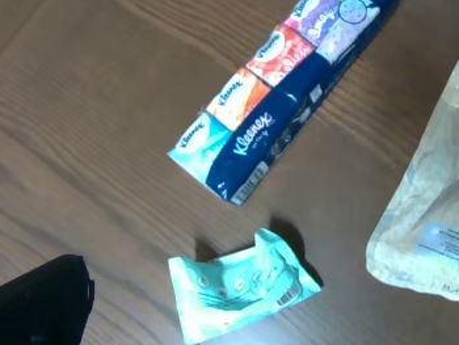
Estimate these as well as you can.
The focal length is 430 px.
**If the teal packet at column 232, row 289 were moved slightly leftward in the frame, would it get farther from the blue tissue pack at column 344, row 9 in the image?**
Yes

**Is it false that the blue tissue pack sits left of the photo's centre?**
Yes

